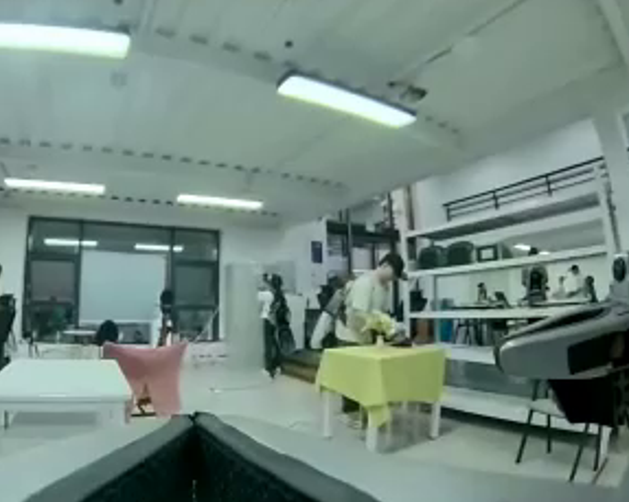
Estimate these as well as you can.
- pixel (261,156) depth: 378.8 centimeters
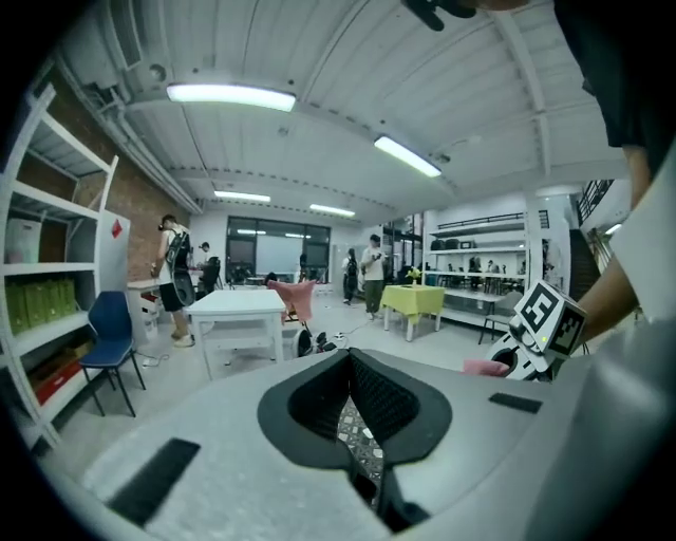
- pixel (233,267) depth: 410.4 centimeters
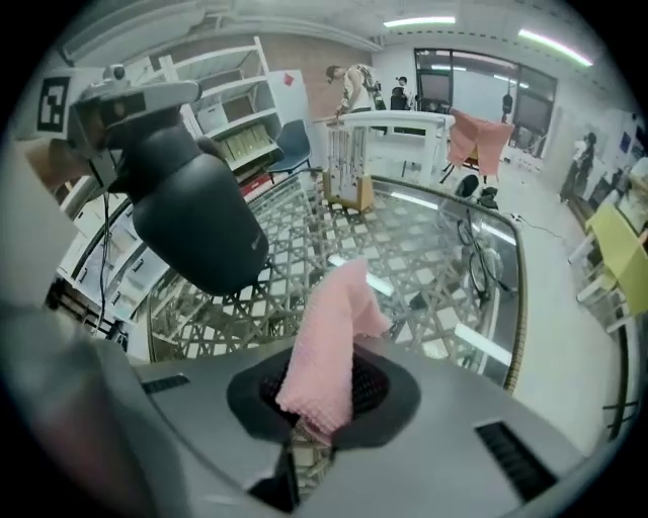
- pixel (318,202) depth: 34.3 centimeters
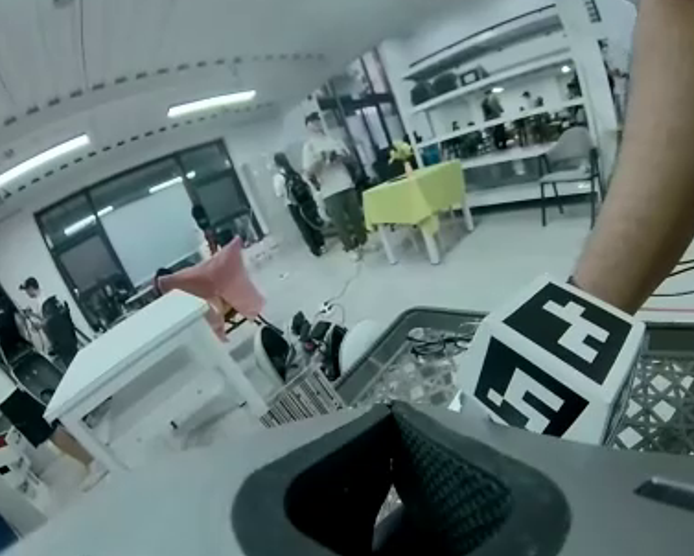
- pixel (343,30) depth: 283.6 centimeters
